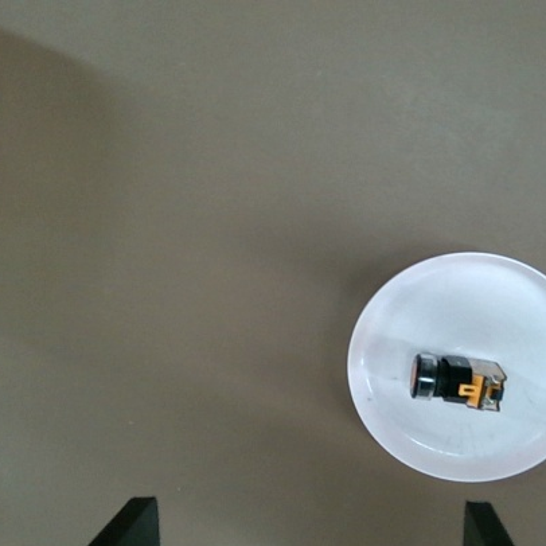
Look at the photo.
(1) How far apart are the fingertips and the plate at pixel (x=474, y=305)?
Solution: 0.268 m
